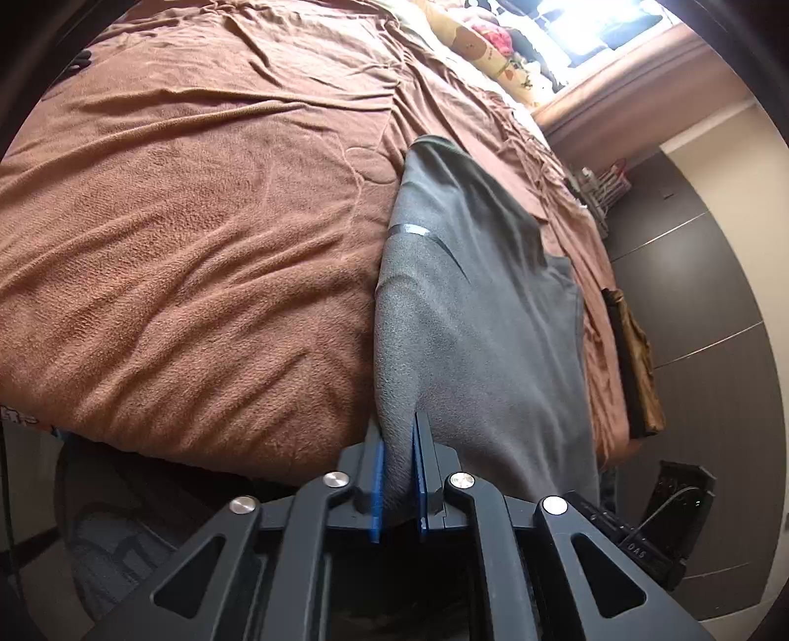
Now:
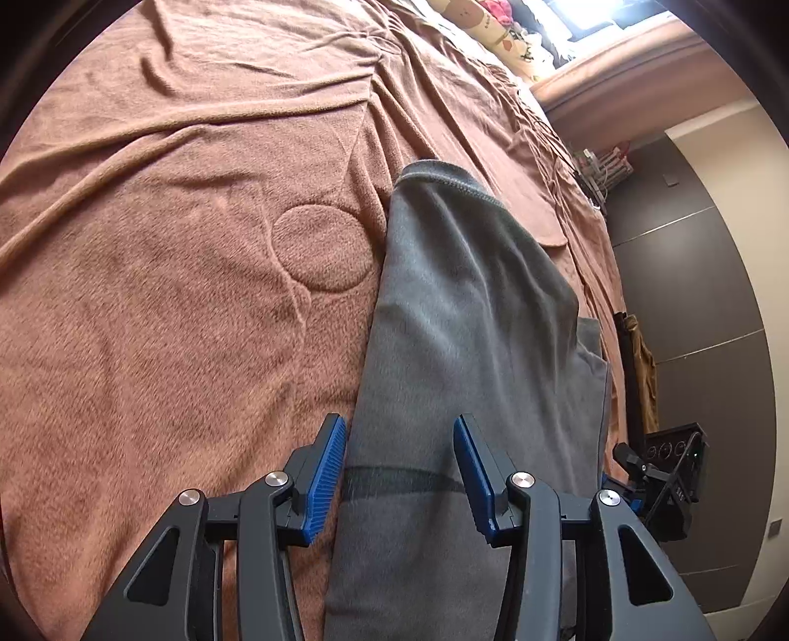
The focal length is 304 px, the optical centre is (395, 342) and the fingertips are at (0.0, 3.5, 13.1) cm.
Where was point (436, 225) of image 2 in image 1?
[432, 164]
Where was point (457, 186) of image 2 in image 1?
[445, 146]
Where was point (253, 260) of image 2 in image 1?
[336, 158]
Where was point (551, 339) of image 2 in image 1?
[516, 242]
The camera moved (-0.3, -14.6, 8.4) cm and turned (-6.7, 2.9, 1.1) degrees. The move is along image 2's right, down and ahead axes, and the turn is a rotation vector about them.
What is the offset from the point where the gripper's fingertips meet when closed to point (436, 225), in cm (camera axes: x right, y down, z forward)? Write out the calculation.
Same point in image 1: (432, 164)
Lens distortion: too large to triangulate
Depth by eye: about 16.6 cm
Right of the camera: about 2.3 cm
Down from the camera: about -6.8 cm
Offset = (right, down, depth) - fingertips = (2.3, -6.8, 16.6) - (0.0, 3.5, 13.1) = (2.3, -10.3, 3.5) cm
Is that point where the fingertips would close? no
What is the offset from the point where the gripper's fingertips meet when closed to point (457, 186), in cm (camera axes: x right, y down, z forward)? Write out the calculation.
Same point in image 1: (445, 146)
Lens distortion: too large to triangulate
Depth by eye: about 17.1 cm
Right of the camera: about 3.9 cm
Down from the camera: about -9.9 cm
Offset = (right, down, depth) - fingertips = (3.9, -9.9, 17.1) - (0.0, 3.5, 13.1) = (3.9, -13.4, 4.0) cm
Is that point where the fingertips would close? no
